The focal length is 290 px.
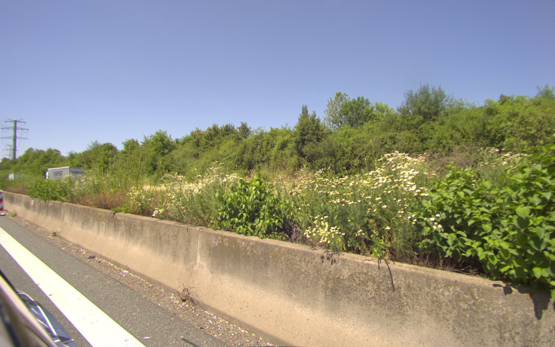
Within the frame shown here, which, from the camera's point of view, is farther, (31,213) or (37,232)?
(31,213)

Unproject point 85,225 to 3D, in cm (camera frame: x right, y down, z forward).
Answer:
(-416, 114, 641)

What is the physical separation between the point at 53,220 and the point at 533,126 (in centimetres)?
2690

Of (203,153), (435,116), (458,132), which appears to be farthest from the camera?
(203,153)

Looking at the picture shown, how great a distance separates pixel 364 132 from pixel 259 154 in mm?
13437

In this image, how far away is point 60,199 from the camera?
26.3 feet

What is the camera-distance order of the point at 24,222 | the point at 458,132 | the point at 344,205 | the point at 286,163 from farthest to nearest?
the point at 286,163, the point at 458,132, the point at 24,222, the point at 344,205

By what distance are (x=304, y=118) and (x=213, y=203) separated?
32.1 m

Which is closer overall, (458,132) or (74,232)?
(74,232)

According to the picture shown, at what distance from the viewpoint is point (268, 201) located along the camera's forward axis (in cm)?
360

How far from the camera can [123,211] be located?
18.0 ft

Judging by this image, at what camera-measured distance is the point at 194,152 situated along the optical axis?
154 ft

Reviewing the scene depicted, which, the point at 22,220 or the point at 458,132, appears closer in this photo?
the point at 22,220

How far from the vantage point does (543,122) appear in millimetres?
19500

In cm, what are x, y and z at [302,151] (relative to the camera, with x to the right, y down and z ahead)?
(332, -230, 3316)

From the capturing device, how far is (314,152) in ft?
89.9

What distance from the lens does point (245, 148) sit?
38.7 meters

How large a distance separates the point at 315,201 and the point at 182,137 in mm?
66073

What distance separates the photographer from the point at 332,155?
2722cm

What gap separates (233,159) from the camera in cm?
3813

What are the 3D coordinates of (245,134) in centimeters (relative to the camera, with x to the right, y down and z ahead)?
(-388, -528, 4059)

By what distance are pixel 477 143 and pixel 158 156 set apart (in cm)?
5279

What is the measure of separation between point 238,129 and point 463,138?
27.2 m
